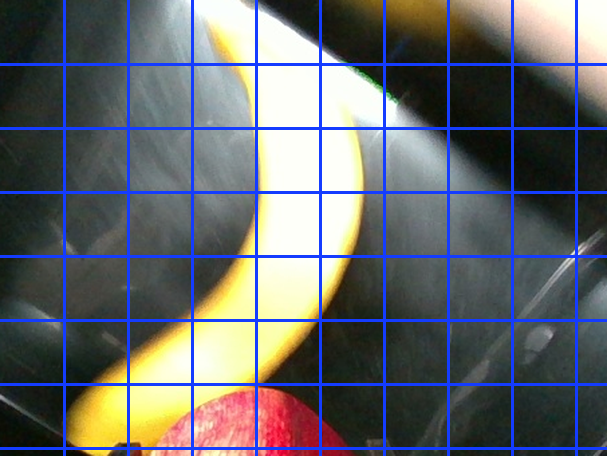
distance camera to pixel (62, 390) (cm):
23.8
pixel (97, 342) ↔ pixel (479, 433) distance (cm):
18.3
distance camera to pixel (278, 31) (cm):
21.1
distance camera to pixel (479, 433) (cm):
23.8
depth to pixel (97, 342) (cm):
23.4
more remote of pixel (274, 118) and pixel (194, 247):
pixel (194, 247)
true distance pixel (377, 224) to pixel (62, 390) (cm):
16.7
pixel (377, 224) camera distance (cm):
22.5
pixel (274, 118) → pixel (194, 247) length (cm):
7.0
